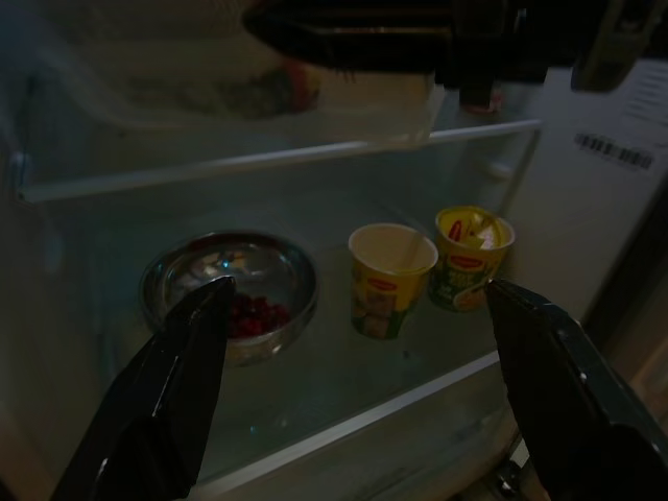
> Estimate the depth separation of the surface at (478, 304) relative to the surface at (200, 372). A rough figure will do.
Roughly 39 cm.
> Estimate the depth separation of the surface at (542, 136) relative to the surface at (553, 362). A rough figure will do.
Roughly 34 cm.
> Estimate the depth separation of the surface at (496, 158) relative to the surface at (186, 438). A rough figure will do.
Roughly 39 cm.
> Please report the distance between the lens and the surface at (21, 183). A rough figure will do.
About 23 cm from the camera.
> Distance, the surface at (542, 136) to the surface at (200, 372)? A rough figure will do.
Straight line: 43 cm.
